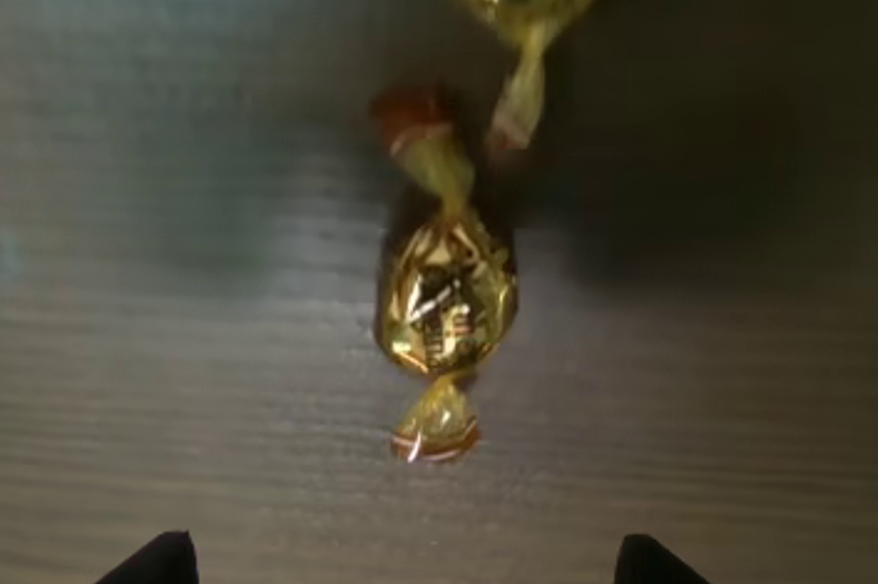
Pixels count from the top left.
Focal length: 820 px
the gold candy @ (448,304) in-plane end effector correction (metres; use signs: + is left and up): -0.004, 0.017
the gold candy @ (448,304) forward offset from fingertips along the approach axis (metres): 0.027
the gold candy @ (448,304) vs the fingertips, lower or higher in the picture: higher
